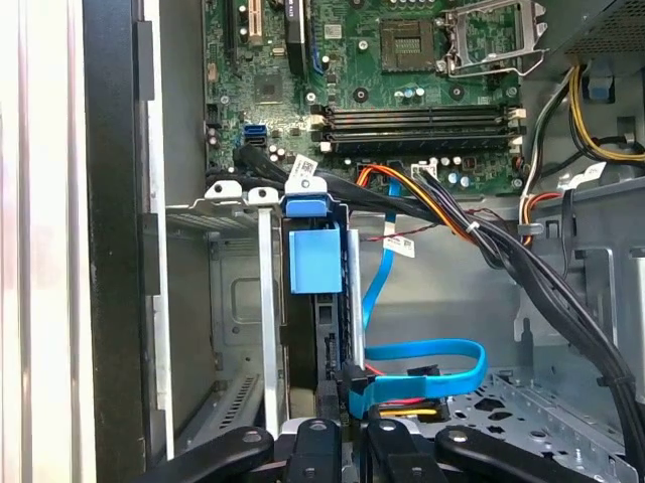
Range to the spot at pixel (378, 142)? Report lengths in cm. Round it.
around 28 centimetres
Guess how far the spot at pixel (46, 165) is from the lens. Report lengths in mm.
around 326 millimetres
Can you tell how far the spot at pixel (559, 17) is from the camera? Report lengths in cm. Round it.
around 27 centimetres
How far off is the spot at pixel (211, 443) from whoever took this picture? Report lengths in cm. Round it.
around 10 centimetres
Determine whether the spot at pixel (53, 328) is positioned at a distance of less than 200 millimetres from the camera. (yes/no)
no
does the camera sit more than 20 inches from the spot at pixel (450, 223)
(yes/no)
no
